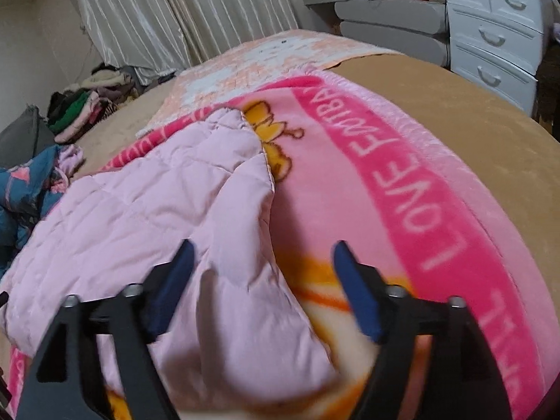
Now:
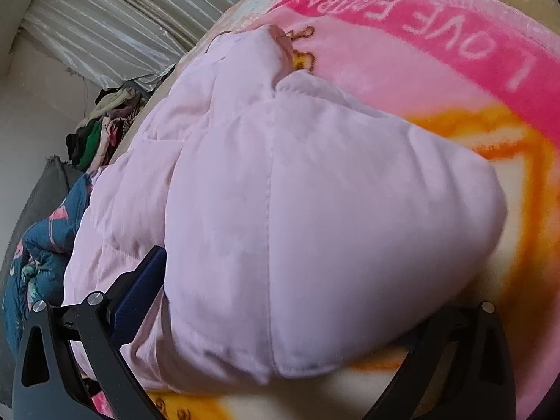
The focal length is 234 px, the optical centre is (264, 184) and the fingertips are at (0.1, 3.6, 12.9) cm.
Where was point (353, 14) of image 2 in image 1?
[341, 137]
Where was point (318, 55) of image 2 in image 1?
[295, 166]
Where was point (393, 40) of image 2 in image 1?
[359, 183]
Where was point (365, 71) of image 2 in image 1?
[324, 205]
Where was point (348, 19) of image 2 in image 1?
[335, 140]
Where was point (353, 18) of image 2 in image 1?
[340, 141]
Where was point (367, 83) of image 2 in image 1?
[321, 218]
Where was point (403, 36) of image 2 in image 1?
[369, 183]
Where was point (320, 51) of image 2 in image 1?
[299, 162]
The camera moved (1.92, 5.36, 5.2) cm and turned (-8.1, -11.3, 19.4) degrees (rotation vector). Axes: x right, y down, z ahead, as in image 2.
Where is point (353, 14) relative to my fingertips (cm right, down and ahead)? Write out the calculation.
Same point in image 1: (341, 137)
Lens distortion: too large to triangulate
Depth by eye ≈ 19.9 cm
Right of the camera ≈ 10.1 cm
Down from the camera ≈ -19.4 cm
Offset = (right, down, depth) − fingertips = (10.1, -19.4, 19.9) − (0.1, 3.6, 12.9) = (10.0, -23.0, 7.0) cm
Between the fingers? no
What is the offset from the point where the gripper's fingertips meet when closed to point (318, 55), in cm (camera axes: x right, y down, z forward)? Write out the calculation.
Same point in image 1: (295, 166)
Lens distortion: too large to triangulate
Depth by eye ≈ 21.4 cm
Right of the camera ≈ 5.7 cm
Down from the camera ≈ -13.6 cm
Offset = (right, down, depth) − fingertips = (5.7, -13.6, 21.4) − (0.1, 3.6, 12.9) = (5.6, -17.2, 8.5) cm
Between the fingers? no
